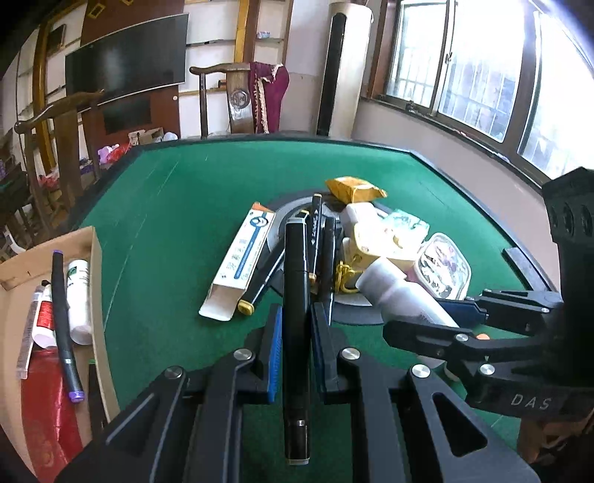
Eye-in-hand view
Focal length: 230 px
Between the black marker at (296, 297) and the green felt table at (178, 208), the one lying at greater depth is the green felt table.
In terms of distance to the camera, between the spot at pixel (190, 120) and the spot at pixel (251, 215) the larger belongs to the spot at pixel (190, 120).
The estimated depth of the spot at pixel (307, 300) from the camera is 4 inches.
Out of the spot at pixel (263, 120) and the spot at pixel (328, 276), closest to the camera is the spot at pixel (328, 276).
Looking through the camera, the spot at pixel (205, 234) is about 10 inches away.
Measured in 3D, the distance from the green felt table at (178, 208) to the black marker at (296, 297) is 10 inches.
